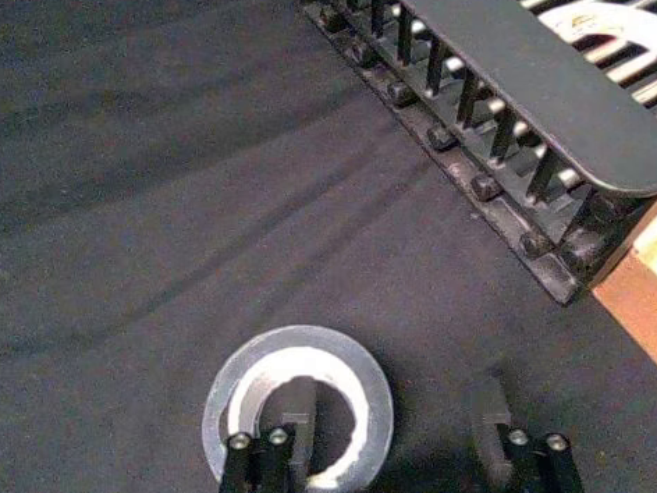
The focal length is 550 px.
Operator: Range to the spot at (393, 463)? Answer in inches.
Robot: Roughly 7.3 in from the viewpoint.
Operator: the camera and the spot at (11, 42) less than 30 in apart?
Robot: yep
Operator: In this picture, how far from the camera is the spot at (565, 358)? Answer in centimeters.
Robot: About 19.6 cm from the camera.
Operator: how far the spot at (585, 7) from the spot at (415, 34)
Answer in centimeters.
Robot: Just about 8.7 cm.
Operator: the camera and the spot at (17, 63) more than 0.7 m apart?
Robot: nope
